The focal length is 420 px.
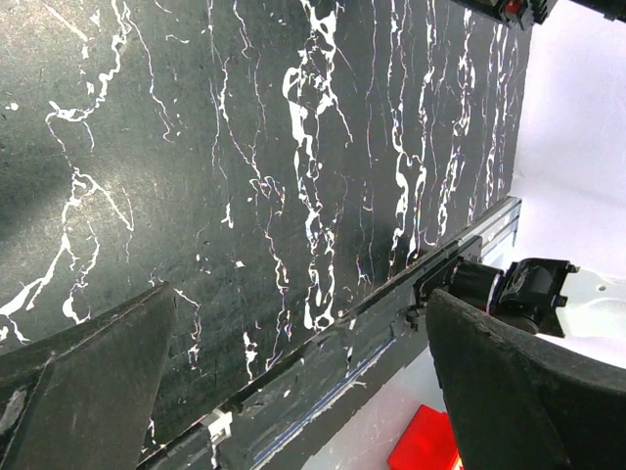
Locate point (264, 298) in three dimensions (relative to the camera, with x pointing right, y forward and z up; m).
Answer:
(-0.035, 0.303, -0.045)

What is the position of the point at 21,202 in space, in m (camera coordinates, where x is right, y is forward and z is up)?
(-0.122, 0.173, 0.014)

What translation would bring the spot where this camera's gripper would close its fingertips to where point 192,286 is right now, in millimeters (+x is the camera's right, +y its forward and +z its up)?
(-67, 102, -11)

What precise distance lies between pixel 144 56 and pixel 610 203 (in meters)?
0.734

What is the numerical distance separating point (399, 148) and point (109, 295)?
0.291 meters

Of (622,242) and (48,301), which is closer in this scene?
(48,301)

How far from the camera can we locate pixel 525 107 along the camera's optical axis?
2.297 feet

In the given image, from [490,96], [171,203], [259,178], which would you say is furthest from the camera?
[490,96]

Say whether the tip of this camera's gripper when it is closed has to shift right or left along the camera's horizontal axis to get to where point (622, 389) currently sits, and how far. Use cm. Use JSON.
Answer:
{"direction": "right", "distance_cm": 4.9}

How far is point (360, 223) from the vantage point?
0.381 metres

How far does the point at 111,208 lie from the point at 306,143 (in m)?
0.146

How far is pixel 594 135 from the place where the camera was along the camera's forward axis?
25.89 inches

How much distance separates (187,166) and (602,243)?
2.397ft

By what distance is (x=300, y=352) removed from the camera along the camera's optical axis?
0.362 meters

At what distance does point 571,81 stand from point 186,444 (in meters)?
0.713

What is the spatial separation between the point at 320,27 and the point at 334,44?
0.018 metres

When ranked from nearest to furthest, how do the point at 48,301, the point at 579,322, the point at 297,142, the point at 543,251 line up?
1. the point at 48,301
2. the point at 297,142
3. the point at 579,322
4. the point at 543,251

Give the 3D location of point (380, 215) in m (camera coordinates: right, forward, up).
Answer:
(0.064, 0.405, 0.018)

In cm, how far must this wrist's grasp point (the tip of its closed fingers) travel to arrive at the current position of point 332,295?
22.5

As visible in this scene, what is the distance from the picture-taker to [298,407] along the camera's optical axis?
372 mm

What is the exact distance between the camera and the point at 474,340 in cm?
10.4

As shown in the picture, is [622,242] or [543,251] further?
[543,251]

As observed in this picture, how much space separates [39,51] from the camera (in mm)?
167

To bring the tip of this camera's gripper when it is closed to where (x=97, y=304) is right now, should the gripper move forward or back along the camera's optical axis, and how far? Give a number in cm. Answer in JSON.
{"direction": "forward", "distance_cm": 5.9}

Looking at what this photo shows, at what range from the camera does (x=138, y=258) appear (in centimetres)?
22.0

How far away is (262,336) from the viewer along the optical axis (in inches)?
12.24

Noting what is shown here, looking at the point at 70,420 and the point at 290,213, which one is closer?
the point at 70,420
